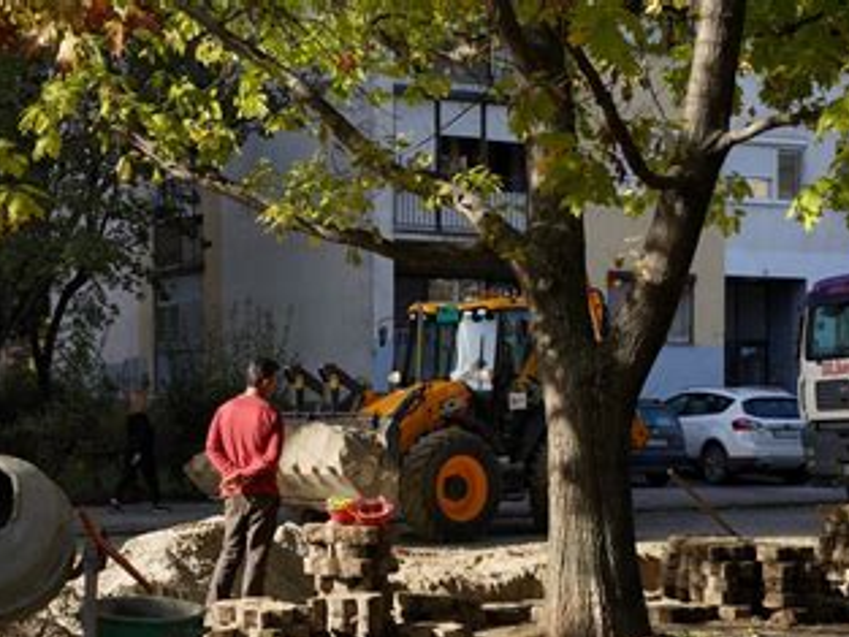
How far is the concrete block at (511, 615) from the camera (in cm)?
1121.1
